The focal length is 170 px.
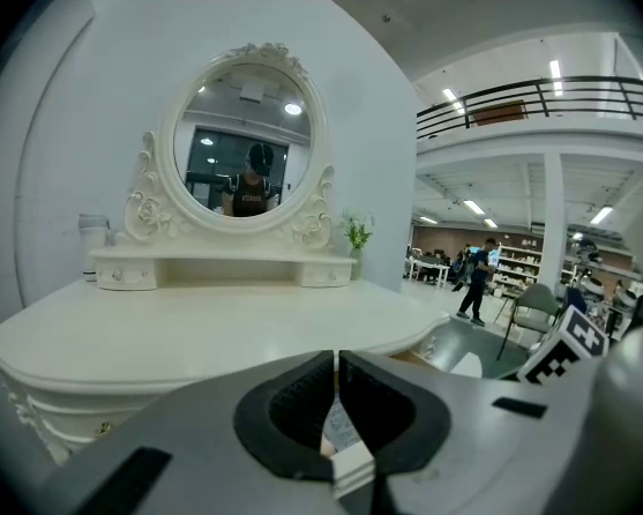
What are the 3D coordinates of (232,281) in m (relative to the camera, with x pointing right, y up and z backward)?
(-0.265, -0.069, -0.487)

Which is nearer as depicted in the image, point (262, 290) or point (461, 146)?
point (262, 290)

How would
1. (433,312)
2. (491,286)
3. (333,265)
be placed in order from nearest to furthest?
(433,312) → (333,265) → (491,286)

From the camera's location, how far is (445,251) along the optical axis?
4.67 meters

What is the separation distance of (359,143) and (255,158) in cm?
44.4

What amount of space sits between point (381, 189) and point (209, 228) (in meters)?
0.73

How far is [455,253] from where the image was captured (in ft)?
14.68

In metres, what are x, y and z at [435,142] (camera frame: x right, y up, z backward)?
(1.897, 1.972, -2.285)

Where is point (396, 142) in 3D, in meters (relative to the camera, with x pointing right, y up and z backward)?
(0.398, 0.629, -0.796)

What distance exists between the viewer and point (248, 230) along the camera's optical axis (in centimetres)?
50.9

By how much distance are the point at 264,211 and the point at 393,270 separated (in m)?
0.73

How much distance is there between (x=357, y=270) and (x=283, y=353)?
0.50m

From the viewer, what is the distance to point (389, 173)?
79.5cm

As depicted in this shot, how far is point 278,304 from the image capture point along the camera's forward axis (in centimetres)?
37.1

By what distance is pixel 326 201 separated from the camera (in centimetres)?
61.5

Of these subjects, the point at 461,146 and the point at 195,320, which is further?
the point at 461,146

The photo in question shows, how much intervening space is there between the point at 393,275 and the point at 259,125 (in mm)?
935

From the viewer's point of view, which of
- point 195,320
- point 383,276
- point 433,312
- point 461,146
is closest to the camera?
point 195,320

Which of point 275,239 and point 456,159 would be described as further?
point 456,159

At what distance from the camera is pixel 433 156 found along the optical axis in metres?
2.40

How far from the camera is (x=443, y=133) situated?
8.022ft

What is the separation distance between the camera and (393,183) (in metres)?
0.82

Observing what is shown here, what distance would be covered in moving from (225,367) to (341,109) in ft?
2.89
